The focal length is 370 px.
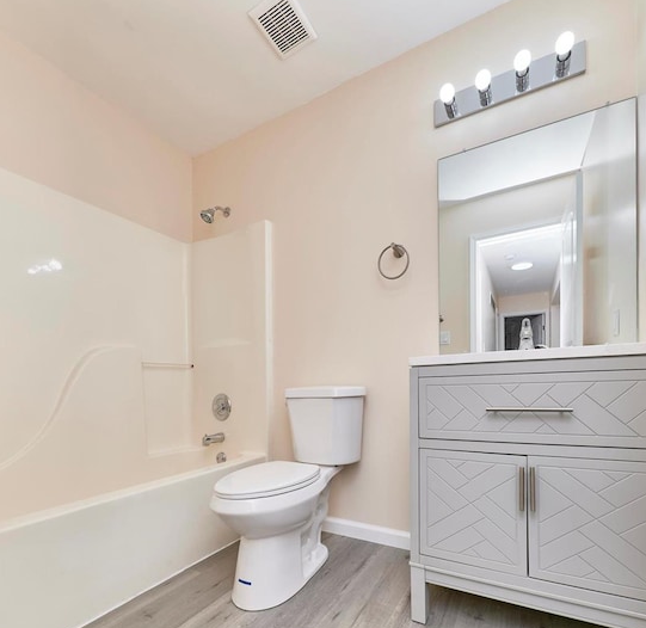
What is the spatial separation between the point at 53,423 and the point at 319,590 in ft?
4.71

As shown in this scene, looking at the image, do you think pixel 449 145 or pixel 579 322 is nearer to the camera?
pixel 579 322

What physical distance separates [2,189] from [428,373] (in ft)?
6.57

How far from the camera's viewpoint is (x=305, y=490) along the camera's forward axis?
1363 millimetres

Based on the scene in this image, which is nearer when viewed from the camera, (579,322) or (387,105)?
(579,322)

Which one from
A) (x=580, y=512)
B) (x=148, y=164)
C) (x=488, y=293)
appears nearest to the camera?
(x=580, y=512)

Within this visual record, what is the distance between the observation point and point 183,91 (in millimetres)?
2185

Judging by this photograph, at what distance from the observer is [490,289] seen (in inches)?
63.3

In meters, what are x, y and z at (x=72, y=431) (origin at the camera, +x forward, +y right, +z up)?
(1.83, -1.24, -0.58)

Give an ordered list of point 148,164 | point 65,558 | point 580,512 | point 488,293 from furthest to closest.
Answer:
point 148,164
point 488,293
point 65,558
point 580,512

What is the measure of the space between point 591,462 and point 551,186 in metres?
1.12

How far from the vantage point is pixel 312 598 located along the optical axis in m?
1.30

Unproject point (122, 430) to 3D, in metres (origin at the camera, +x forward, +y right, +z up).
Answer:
(2.05, -1.11, -0.65)

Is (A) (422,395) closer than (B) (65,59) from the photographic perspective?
Yes

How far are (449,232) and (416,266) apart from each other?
22 centimetres

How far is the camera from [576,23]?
1.51 meters

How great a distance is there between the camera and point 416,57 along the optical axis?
188cm

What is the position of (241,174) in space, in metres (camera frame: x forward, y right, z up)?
(2.48, -0.53, 0.91)

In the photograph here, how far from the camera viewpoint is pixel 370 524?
5.82 ft

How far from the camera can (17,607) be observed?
107cm

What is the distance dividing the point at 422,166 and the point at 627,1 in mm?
920

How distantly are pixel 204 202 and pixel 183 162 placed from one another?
13.1 inches

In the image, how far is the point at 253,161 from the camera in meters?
2.43
